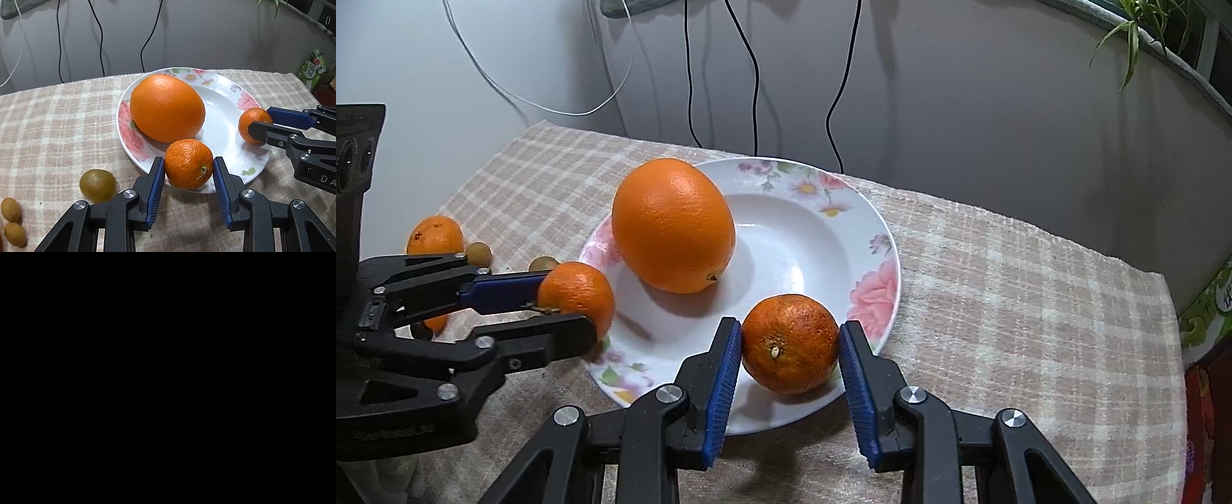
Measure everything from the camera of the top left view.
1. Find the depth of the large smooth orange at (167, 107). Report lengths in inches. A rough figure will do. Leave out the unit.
6
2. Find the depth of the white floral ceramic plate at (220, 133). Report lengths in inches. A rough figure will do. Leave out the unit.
8
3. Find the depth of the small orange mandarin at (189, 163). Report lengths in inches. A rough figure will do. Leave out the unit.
4
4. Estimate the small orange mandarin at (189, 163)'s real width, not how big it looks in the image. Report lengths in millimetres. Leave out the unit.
32
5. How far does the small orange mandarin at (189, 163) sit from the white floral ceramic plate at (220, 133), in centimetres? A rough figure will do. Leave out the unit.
11
